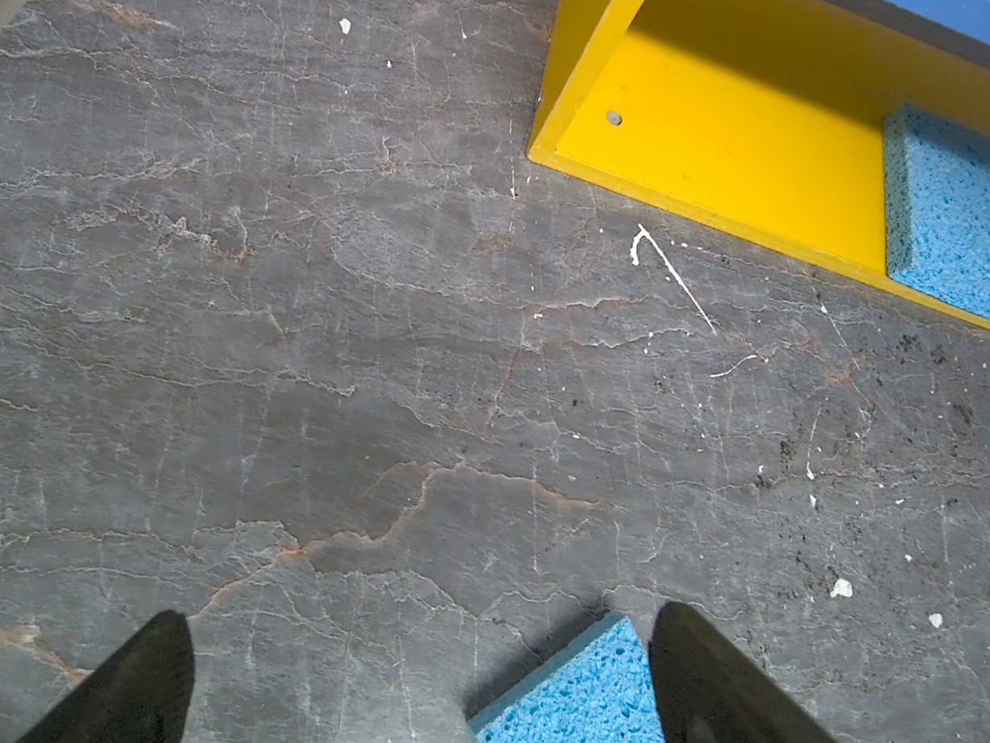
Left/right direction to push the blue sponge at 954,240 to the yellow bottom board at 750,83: left.
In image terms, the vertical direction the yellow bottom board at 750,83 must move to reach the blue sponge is down.
